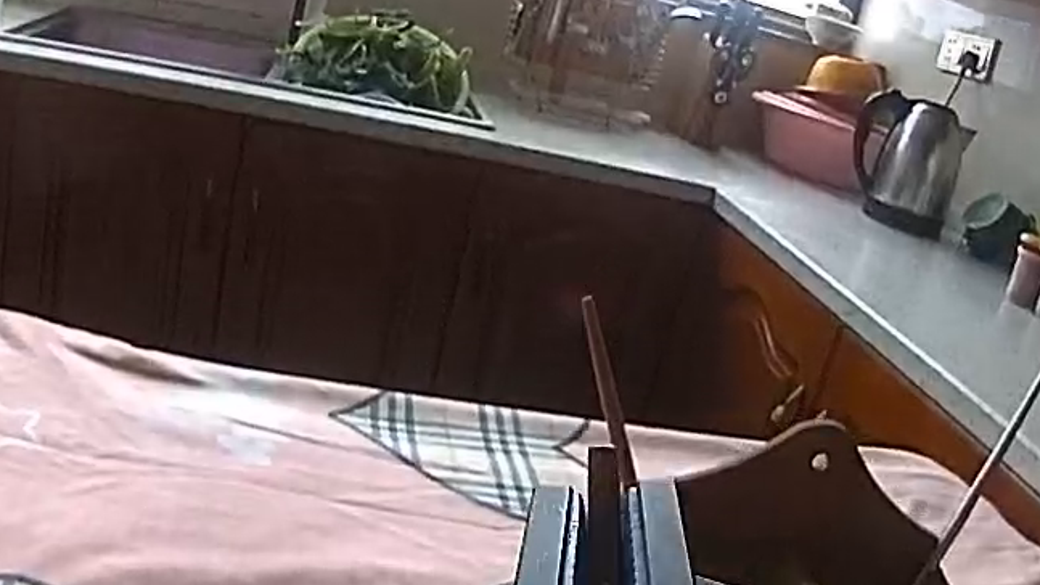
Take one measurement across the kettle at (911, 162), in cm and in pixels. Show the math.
Physical size ≈ 18.8 cm
Edge pixels: (856, 142), (956, 178)
Size in the image = √((956 - 856)² + (178 - 142)²) = 106 px
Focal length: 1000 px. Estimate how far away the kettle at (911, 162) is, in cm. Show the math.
Distance from the camera = focal length · physical size / size in the image = 1000 · 18.8 / 106 = 177.4 cm
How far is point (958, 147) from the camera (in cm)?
162.6
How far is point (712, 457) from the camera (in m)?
0.740
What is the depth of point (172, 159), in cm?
133.7
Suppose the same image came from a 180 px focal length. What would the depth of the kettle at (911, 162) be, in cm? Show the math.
Distance from the camera = focal length · physical size / size in the image = 180 · 18.8 / 106 = 31.9 cm
